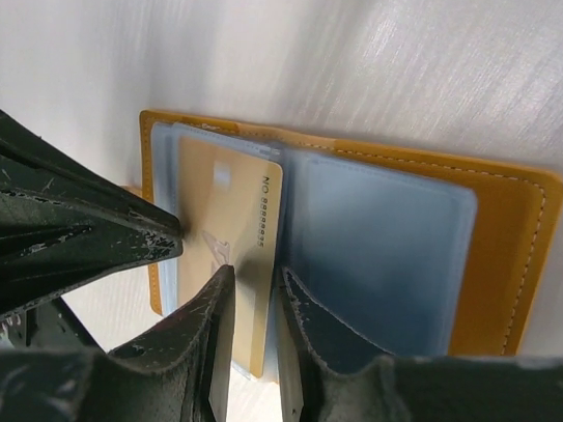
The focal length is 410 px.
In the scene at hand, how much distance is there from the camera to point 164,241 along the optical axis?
15.6 cm

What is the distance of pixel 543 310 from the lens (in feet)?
0.345

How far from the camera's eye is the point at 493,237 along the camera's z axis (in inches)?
4.20

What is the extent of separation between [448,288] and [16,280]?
147mm

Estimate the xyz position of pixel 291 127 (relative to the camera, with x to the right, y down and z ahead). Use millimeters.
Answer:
(3, -28, 138)

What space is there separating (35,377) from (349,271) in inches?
3.99

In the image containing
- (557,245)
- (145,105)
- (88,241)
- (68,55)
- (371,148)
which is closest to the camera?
(557,245)

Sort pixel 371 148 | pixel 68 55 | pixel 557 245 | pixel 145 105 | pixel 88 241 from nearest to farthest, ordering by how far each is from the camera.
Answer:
pixel 557 245, pixel 371 148, pixel 88 241, pixel 145 105, pixel 68 55

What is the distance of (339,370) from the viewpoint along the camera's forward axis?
0.064 m

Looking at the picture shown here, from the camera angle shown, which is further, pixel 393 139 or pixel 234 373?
pixel 234 373

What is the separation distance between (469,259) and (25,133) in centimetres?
14.5

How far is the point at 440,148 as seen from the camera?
0.111m

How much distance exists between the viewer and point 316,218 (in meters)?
0.129

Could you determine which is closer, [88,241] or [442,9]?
[442,9]

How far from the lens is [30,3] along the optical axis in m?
0.221

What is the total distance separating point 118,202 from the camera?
144mm

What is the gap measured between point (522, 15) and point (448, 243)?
2.16 inches

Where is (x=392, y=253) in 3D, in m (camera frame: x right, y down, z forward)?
(0.031, 0.012, 0.114)

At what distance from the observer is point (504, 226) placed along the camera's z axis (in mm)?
105

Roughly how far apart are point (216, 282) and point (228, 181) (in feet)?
0.132

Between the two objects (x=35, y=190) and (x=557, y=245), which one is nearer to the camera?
(x=557, y=245)

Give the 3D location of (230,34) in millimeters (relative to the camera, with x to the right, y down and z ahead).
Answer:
(-18, -63, 144)
